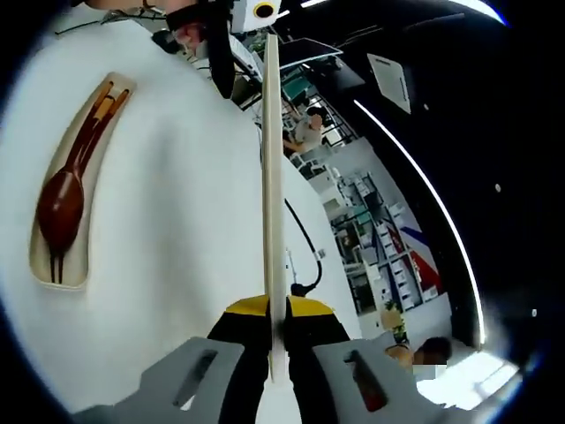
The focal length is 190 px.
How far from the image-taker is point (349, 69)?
4.395 feet

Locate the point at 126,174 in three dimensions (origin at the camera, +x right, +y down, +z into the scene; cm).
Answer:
(-15.0, -3.7, 13.6)

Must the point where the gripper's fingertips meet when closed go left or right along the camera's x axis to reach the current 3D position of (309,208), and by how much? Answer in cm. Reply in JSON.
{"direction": "right", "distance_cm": 10.1}

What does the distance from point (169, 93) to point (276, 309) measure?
353 mm

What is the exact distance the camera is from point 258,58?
491mm

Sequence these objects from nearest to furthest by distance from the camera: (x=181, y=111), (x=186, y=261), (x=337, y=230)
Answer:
1. (x=186, y=261)
2. (x=181, y=111)
3. (x=337, y=230)

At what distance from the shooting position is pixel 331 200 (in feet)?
11.29

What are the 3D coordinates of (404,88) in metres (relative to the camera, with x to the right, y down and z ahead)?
(1.854, -1.822, 1.848)

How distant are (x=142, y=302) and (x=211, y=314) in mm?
75

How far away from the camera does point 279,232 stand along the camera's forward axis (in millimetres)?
85

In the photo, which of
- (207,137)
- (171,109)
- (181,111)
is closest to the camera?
(171,109)

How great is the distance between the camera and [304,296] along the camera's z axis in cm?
31.4

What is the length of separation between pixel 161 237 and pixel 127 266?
0.161 feet

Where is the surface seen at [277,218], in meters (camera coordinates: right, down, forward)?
(-0.001, 0.003, 0.085)

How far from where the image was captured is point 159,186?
17.1cm

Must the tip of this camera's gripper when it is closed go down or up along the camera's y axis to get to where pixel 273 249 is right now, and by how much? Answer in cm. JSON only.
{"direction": "up", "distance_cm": 3.8}

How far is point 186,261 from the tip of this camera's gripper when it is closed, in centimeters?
11.2

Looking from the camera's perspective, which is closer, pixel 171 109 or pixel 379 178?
pixel 171 109

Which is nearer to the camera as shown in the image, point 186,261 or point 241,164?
point 186,261

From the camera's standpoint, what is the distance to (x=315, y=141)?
216.8 cm

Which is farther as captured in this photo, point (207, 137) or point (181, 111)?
point (207, 137)

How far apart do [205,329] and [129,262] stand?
9.4cm

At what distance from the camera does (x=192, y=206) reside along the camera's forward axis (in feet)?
0.68

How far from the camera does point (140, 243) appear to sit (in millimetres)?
129

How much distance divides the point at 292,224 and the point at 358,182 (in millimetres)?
5030

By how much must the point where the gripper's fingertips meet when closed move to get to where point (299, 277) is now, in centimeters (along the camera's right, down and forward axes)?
(3.1, 8.3, 24.6)

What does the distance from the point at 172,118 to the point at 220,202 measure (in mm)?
154
